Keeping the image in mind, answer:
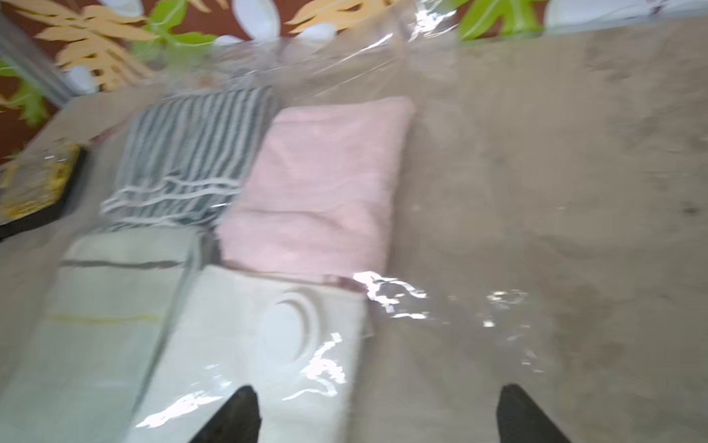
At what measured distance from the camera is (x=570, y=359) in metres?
0.215

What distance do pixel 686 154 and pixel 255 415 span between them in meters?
0.353

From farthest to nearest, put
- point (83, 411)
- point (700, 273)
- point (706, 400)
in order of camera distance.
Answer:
point (83, 411) > point (700, 273) > point (706, 400)

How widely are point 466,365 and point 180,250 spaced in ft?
0.857

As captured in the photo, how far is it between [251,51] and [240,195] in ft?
0.968

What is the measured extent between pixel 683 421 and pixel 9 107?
97.1 cm

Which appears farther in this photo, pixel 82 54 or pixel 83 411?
pixel 82 54

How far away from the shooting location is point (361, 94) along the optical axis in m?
0.420

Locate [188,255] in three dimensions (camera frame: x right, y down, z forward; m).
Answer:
(-0.148, 0.028, 0.316)

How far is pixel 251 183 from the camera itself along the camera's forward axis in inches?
13.55

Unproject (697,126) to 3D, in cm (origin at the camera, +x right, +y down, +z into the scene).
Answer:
(29.3, -7.5, 26.5)

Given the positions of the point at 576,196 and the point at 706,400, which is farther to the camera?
the point at 576,196

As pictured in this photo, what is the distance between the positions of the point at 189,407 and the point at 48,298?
23.0cm

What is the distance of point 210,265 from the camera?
0.996ft

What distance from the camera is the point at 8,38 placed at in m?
0.617

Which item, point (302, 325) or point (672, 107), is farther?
point (672, 107)

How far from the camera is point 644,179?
0.258 metres

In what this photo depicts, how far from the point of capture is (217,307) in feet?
0.930

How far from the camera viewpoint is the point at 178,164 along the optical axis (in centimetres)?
38.7

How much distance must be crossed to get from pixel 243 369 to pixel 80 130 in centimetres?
56.4

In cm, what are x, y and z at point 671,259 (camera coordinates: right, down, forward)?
(22.4, 2.5, 22.3)

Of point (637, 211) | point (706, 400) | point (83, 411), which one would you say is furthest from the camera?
point (83, 411)

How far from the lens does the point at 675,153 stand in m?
0.259
